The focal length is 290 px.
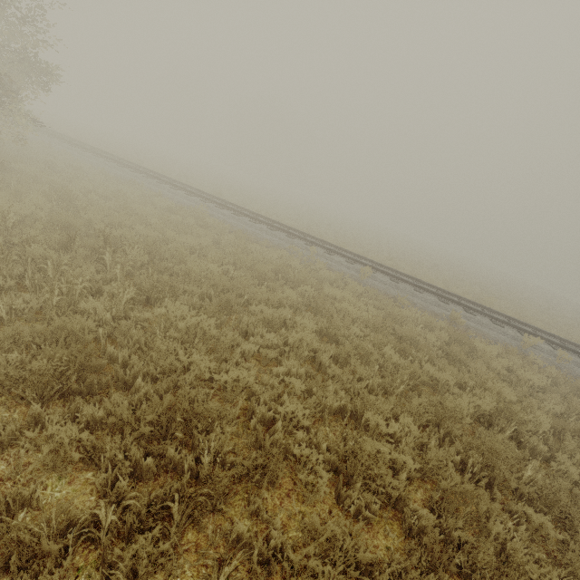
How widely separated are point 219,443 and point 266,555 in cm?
110

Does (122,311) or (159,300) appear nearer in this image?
(122,311)

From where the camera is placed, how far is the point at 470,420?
555 centimetres

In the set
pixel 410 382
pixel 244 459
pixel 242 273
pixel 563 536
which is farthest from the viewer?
pixel 242 273

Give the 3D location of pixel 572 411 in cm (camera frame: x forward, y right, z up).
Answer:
(709, 690, -298)

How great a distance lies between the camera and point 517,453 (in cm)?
470

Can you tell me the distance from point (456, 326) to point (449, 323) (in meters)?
0.24

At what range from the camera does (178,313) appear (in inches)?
201

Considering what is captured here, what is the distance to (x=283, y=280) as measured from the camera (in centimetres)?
927

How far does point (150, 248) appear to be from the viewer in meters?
8.21

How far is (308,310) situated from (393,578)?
20.6 feet

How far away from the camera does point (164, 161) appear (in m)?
31.5

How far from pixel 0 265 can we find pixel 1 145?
13477mm

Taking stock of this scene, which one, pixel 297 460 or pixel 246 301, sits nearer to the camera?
pixel 297 460

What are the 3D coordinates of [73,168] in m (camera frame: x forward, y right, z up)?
(13.84, -10.32, 5.82)

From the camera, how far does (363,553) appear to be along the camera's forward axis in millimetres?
2797

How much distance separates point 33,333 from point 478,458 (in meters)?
6.75

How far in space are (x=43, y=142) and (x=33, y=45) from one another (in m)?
7.15

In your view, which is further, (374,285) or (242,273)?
(374,285)

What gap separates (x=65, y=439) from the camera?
2.68m

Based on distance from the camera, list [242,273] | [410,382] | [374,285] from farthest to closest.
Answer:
[374,285] → [242,273] → [410,382]

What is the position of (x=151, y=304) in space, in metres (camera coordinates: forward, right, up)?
(6.11, -2.91, -0.31)
